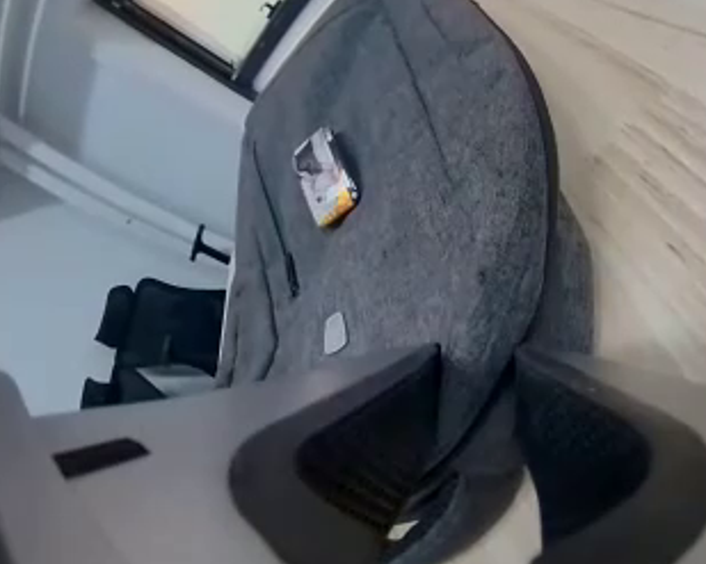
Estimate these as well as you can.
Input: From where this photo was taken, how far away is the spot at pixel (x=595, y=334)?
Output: 11.4 centimetres
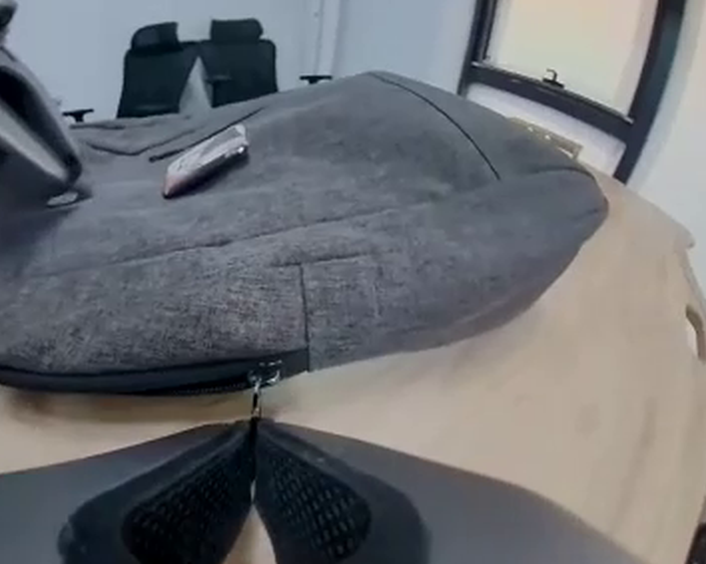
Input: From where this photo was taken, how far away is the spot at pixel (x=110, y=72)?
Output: 107.8 centimetres
